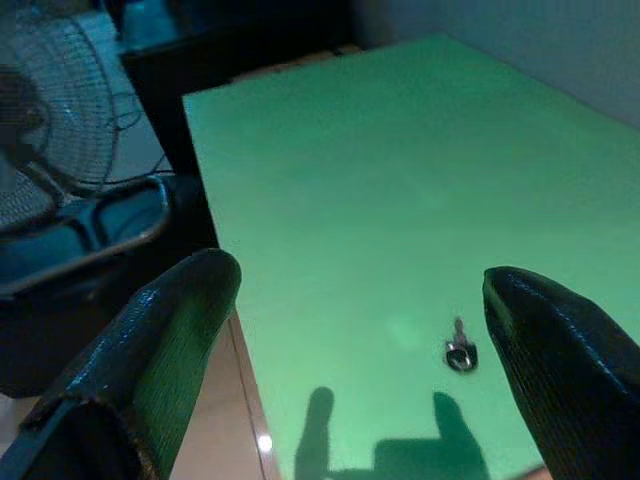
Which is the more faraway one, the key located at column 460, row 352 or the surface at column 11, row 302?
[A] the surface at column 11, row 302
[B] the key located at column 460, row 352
A
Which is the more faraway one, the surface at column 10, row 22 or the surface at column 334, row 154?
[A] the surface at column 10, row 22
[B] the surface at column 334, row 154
A
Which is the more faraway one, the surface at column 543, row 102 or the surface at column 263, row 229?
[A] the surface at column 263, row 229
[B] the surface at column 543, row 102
B
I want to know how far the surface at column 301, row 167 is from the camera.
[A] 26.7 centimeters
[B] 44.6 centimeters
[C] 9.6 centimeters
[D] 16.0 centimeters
B
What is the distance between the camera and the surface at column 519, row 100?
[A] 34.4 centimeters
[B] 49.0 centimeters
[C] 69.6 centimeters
B
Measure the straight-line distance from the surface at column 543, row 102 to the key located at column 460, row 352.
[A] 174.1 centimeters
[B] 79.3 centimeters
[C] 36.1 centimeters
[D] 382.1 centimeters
C
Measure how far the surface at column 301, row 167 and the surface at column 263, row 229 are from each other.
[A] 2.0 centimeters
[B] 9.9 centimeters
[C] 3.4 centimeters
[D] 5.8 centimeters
B
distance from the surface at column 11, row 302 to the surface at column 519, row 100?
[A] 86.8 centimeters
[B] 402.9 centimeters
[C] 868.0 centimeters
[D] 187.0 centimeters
A
